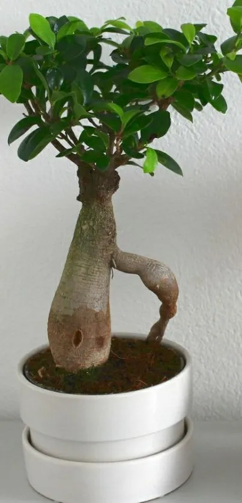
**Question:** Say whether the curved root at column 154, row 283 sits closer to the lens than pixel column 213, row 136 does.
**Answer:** yes

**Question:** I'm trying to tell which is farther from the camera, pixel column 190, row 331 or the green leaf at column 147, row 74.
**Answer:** pixel column 190, row 331

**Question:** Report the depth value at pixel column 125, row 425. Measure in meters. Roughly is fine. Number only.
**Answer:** 0.73

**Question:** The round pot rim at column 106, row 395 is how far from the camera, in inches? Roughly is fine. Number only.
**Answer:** 29

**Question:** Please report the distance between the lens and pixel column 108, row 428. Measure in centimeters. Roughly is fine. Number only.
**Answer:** 73

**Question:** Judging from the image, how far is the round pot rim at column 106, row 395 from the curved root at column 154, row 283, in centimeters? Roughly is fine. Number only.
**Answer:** 11

